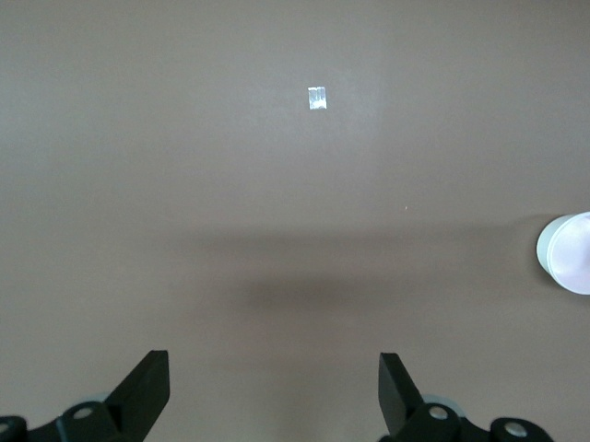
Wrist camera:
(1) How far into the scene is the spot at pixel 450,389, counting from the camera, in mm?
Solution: The depth is 582 mm.
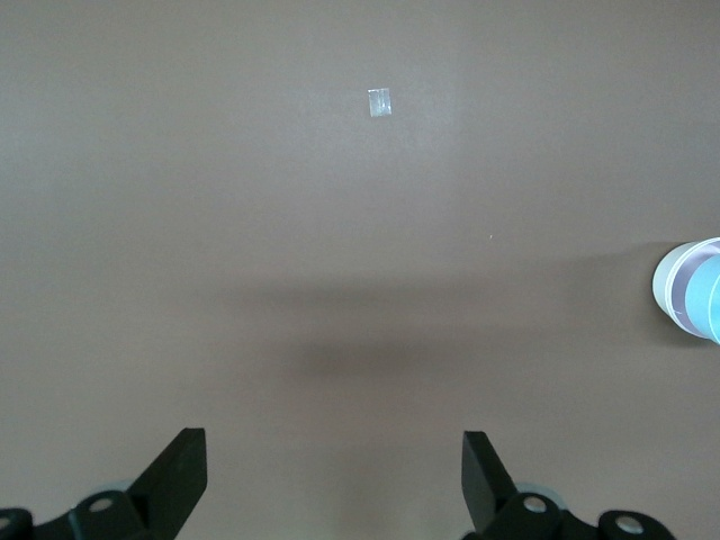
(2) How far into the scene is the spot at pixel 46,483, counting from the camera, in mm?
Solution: The depth is 614 mm.
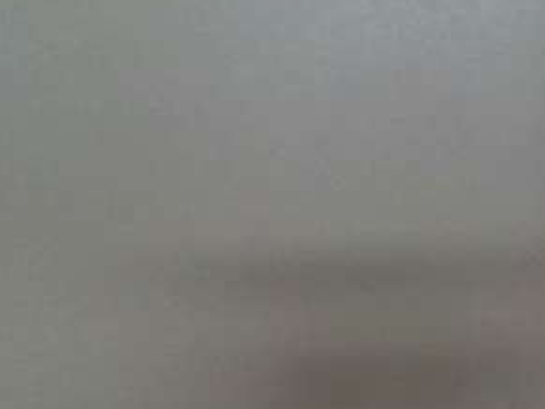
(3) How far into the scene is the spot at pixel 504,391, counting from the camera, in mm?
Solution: The depth is 529 mm.
